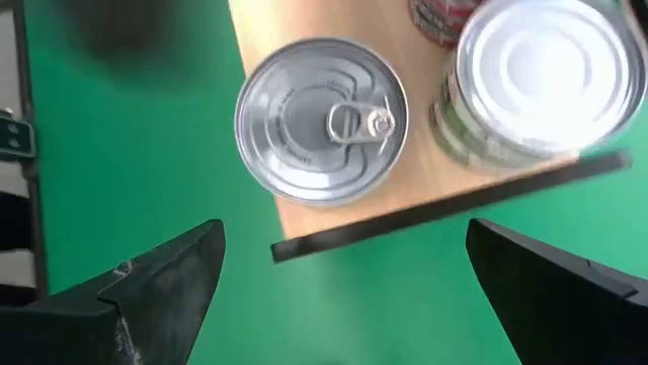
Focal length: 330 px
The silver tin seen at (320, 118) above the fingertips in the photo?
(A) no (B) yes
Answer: (B)
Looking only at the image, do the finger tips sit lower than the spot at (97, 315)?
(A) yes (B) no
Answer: (B)
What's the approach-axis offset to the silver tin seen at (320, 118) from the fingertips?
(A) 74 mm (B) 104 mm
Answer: (A)
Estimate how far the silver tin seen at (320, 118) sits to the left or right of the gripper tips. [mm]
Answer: Left by 12 mm.
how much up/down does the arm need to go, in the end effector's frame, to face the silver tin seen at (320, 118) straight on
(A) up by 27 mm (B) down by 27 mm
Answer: (A)
